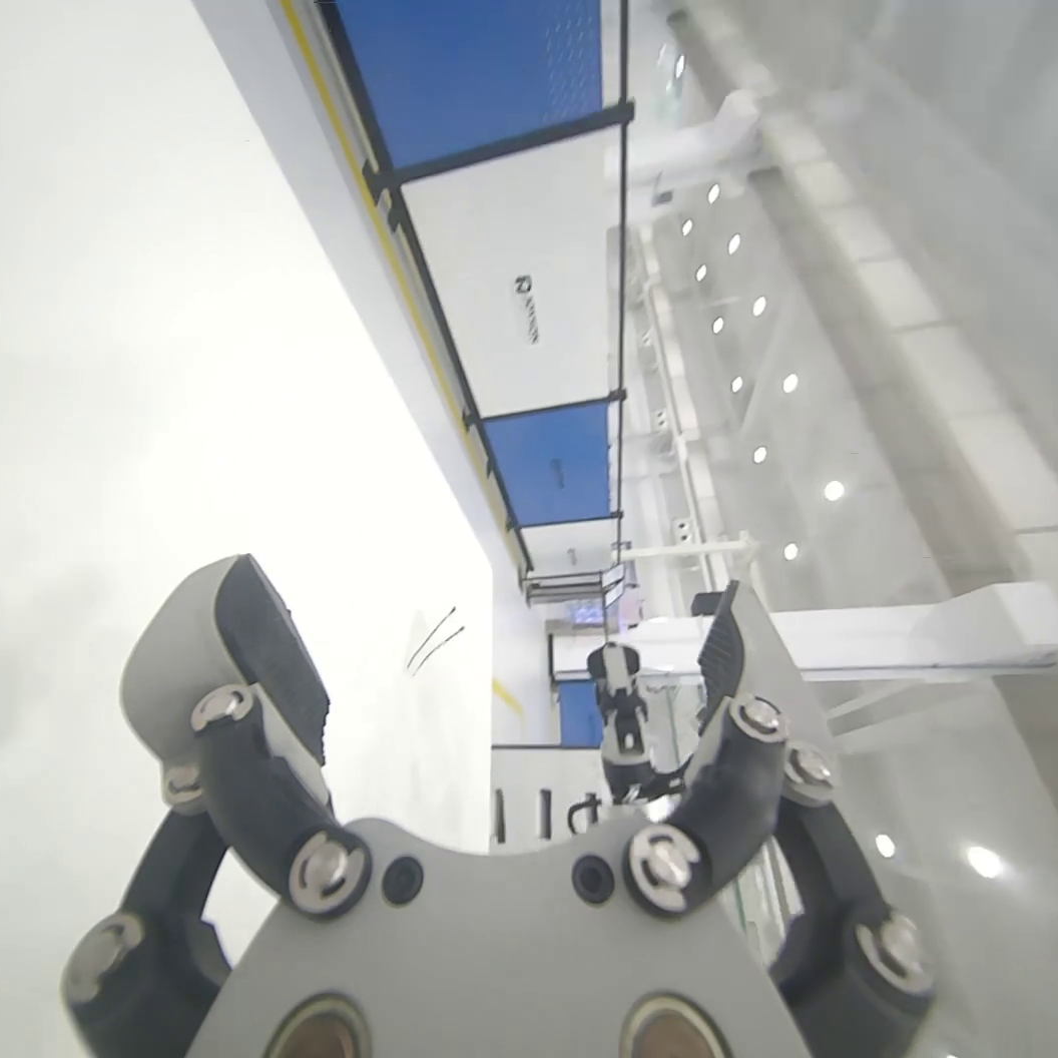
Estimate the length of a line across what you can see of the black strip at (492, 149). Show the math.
True span ≈ 90.7 cm
Endpoints: (370, 185), (633, 109)
Apparent span = √((633 - 370)² + (185 - 109)²) = 274 px
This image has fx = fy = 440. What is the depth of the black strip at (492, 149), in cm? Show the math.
Distance from the camera = focal length · true span / apparent span = 440 · 90.7 / 274 = 145.6 cm
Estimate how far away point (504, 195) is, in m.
1.61
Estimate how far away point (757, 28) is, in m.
4.70
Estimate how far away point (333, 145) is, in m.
1.45
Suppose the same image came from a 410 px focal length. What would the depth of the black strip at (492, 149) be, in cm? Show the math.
Distance from the camera = focal length · true span / apparent span = 410 · 90.7 / 274 = 135.7 cm
